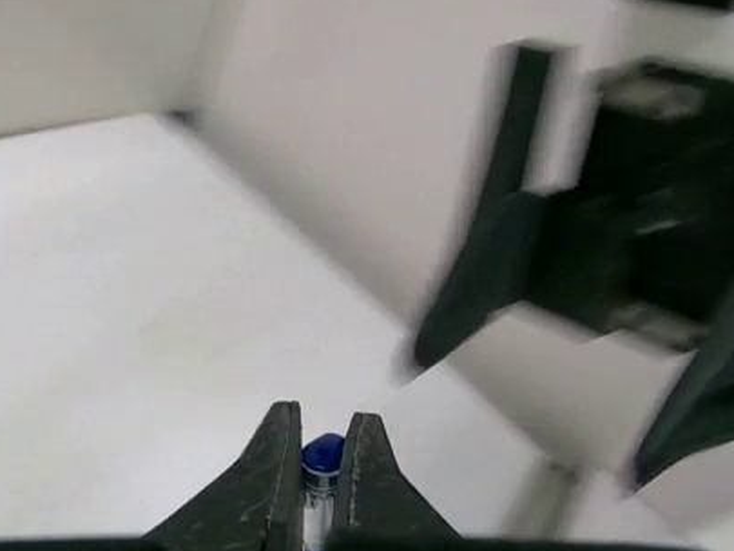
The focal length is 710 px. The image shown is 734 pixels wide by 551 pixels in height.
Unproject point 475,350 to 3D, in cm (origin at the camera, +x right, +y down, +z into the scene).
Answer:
(14.3, 10.0, 93.7)

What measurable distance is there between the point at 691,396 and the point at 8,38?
0.757 m

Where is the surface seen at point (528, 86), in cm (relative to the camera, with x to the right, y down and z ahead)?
(5.5, -6.5, 25.2)

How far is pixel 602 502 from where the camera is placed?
830 mm

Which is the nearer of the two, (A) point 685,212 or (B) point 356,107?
(A) point 685,212

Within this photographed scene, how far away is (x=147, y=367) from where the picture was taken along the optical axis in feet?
2.190

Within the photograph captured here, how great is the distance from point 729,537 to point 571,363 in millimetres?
363

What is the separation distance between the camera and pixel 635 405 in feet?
2.788

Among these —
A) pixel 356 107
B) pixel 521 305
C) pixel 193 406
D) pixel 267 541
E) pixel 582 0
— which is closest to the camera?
pixel 267 541

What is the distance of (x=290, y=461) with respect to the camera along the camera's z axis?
0.107 metres

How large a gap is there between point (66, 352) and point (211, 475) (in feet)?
0.570

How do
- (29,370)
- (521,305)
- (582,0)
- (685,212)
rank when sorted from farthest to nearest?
(582,0), (29,370), (521,305), (685,212)

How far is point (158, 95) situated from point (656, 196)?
0.843 m

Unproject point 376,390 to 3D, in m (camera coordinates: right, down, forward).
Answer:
(0.010, 0.130, 0.797)

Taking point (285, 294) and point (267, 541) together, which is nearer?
point (267, 541)

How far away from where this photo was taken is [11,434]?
1.815 ft

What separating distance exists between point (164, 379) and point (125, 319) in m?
0.079

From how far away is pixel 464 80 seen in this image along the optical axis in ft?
2.736

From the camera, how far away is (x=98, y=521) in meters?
0.535

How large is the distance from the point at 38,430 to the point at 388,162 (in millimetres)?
529

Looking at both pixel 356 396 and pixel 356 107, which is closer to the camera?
pixel 356 396

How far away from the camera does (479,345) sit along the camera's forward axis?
0.932 metres

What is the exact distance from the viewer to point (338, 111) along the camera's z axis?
36.60 inches
